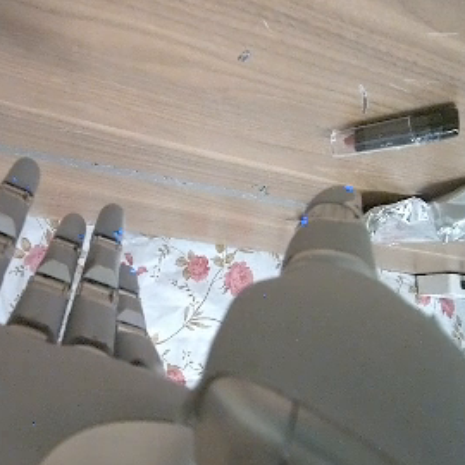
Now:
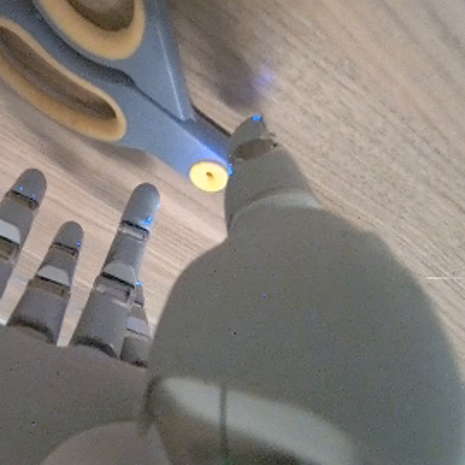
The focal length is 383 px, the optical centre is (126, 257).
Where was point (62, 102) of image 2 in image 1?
out of view
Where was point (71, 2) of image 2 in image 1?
out of view
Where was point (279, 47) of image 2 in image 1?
out of view
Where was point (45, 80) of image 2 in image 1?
out of view
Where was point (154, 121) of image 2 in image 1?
out of view
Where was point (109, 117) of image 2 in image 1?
out of view
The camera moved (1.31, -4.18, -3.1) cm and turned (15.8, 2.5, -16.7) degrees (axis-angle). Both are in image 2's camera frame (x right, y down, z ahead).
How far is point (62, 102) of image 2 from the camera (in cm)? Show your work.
In image 1: out of view, so can't triangulate
Depth by eye ≈ 16.9 cm
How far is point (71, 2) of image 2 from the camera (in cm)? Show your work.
In image 1: out of view, so can't triangulate
Depth by eye ≈ 13.3 cm
